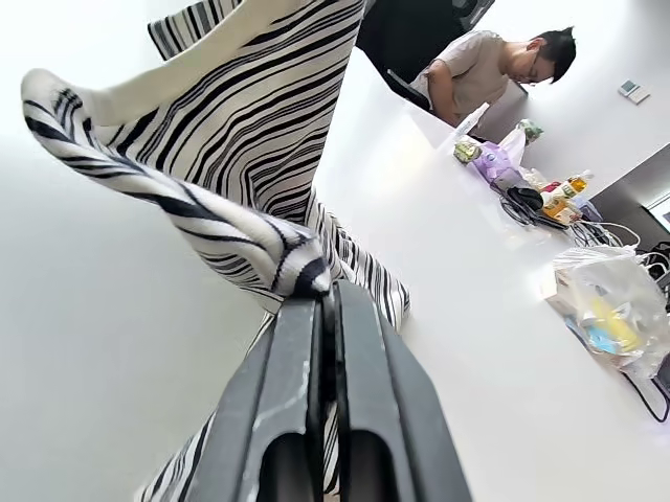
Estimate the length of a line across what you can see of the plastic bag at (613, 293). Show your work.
True size ≈ 26.0 cm
Opposite edges: (595, 247), (645, 377)
Size in pixels = √((645 - 595)² + (377 - 247)²) = 139 px
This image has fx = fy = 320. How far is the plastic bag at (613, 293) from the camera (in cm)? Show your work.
Distance = focal length × true size / size in pixels = 320 × 26.0 / 139 = 59.9 cm
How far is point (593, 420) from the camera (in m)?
0.411
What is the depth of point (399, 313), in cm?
29.6
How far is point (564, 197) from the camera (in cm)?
103.1
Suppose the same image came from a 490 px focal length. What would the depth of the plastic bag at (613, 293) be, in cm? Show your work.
Distance = focal length × true size / size in pixels = 490 × 26.0 / 139 = 91.7 cm
